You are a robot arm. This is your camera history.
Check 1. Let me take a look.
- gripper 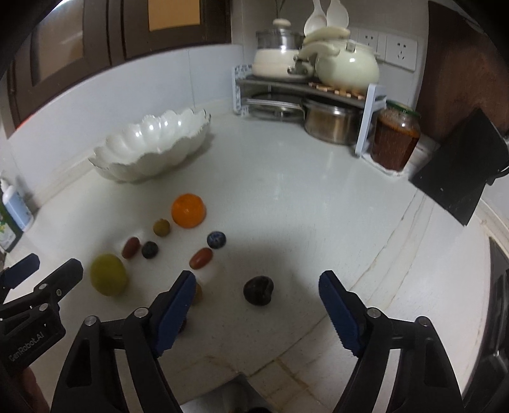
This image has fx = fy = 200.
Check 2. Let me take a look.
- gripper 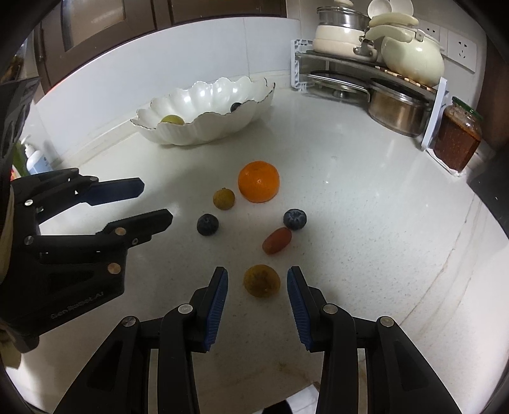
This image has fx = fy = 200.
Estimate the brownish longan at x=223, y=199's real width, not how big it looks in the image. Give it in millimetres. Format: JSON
{"answer_mm": 24}
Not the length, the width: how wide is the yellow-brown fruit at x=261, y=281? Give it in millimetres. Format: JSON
{"answer_mm": 27}
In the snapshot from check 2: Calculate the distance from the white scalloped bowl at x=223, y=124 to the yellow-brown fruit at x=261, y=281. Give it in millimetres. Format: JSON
{"answer_mm": 223}
